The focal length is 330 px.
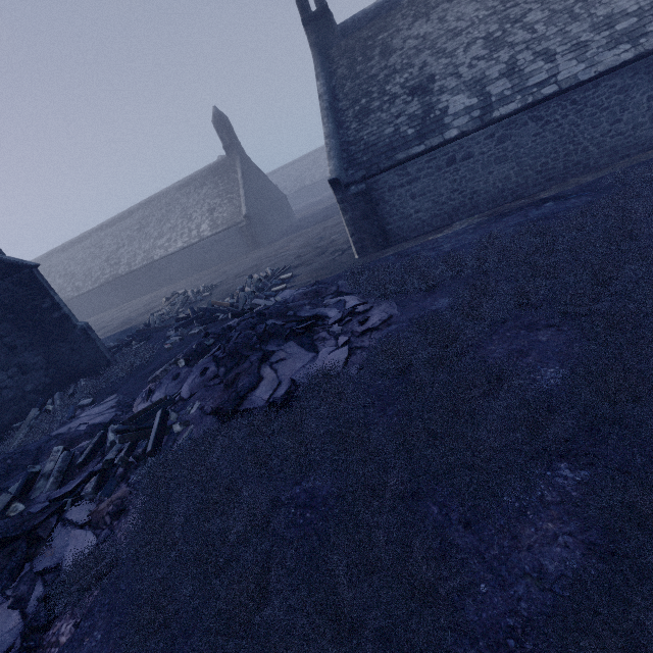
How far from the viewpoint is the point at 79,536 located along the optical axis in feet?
17.1

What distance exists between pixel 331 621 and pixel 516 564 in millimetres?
1705

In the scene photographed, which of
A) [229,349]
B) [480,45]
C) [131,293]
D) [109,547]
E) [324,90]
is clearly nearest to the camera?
[109,547]

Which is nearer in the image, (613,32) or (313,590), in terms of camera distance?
(313,590)

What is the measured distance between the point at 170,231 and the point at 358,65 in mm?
26602

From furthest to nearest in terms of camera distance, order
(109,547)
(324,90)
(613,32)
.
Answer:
1. (324,90)
2. (613,32)
3. (109,547)

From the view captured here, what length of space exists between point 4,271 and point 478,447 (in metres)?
15.0

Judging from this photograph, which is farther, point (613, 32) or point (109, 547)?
point (613, 32)

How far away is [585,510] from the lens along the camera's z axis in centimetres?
275

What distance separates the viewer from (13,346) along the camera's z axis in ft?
37.5

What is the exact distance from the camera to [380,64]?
536 inches

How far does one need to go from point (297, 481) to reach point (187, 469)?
1.83 metres

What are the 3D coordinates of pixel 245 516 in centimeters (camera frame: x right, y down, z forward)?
(-102, 238, 409)

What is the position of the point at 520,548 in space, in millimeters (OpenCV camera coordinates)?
(1756, 2005, 2949)

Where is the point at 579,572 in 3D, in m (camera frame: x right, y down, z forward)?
(1.97, 1.92, 2.54)

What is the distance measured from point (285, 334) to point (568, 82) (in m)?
11.8

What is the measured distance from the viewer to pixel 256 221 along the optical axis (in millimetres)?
31422

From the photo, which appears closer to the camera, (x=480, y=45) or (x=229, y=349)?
(x=229, y=349)

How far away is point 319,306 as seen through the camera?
977 centimetres

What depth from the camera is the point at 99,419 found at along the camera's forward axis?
9047mm

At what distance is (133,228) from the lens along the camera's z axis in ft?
122

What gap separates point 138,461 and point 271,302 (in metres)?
6.53

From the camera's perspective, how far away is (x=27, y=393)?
1140 cm
